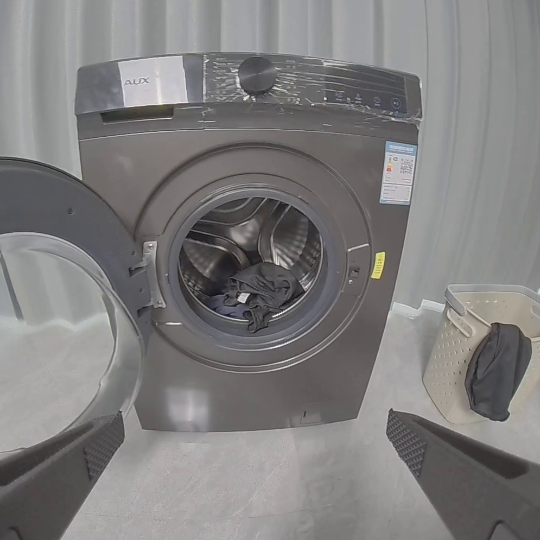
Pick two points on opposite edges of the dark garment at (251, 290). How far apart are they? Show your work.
Actual span ≈ 13.1 cm
Opposite edges: (236, 274), (271, 313)
Apparent span = √((271 - 236)² + (313 - 274)²) = 52 px
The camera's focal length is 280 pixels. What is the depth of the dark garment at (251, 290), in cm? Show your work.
Depth = focal length × actual span / apparent span = 280 × 13.1 / 52 = 70.5 cm
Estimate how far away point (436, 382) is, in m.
0.75
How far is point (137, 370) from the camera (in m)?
0.36
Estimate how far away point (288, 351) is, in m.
0.60
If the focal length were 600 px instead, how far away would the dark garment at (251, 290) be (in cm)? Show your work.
Depth = focal length × actual span / apparent span = 600 × 13.1 / 52 = 151.2 cm
